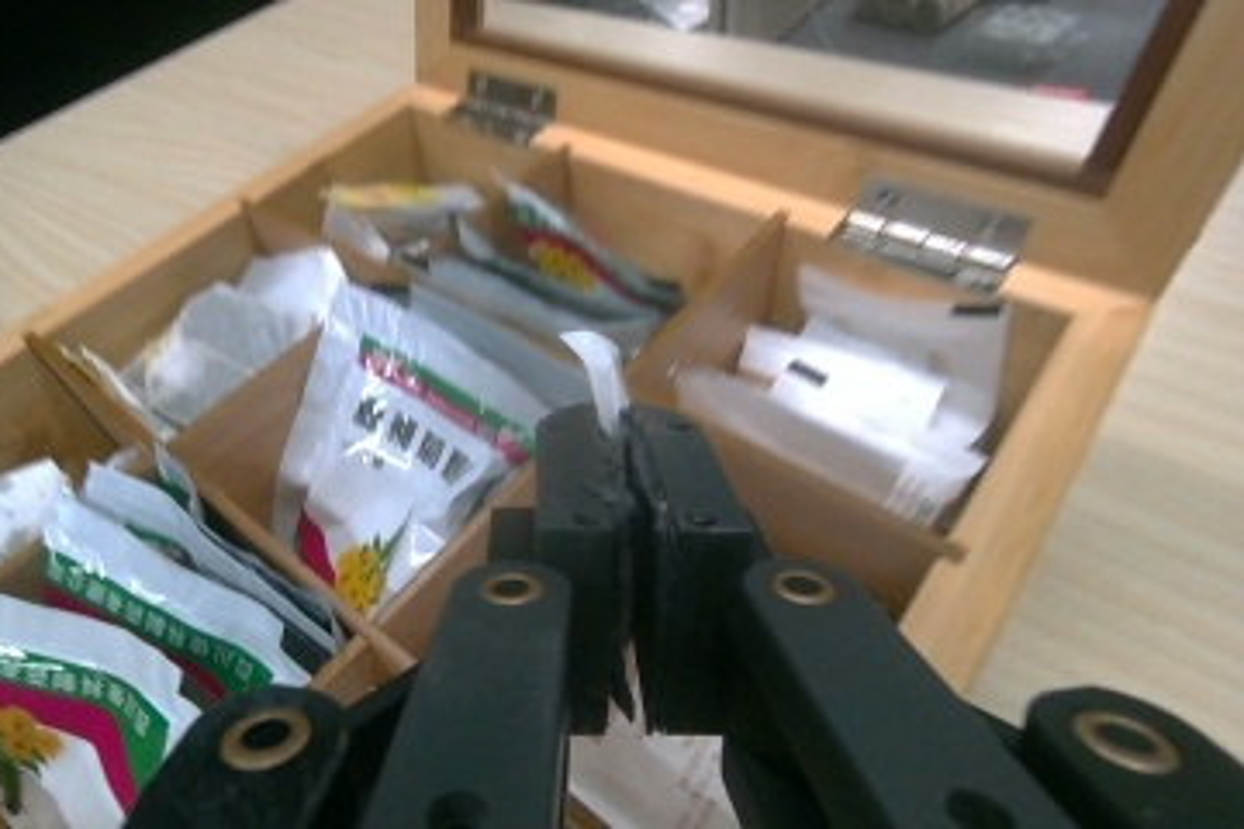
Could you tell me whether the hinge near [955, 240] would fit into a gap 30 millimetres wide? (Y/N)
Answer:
Y
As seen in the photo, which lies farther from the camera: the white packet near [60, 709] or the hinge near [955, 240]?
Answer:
hinge
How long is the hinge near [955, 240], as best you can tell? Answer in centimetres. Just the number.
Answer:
3.7
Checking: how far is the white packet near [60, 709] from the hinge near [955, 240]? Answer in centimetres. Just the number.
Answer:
20.9
